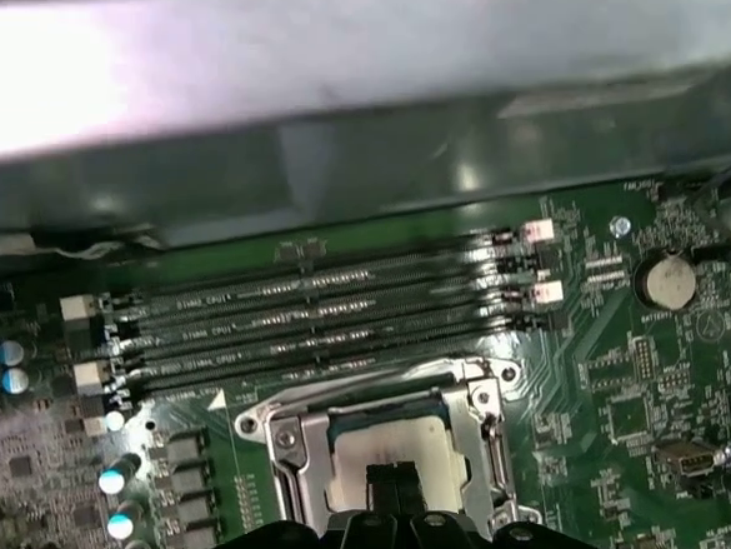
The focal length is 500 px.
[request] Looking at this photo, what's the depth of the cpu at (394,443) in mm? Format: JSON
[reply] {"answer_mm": 167}
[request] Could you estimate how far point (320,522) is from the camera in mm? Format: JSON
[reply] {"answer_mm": 164}
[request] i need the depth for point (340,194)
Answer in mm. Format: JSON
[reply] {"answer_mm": 124}
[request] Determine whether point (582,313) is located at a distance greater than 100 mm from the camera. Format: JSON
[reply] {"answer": true}
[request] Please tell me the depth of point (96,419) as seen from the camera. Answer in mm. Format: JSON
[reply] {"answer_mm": 160}
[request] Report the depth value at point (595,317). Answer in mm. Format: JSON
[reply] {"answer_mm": 184}
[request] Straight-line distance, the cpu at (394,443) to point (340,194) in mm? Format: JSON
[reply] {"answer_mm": 89}
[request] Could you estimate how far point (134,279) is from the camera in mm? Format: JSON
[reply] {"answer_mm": 164}
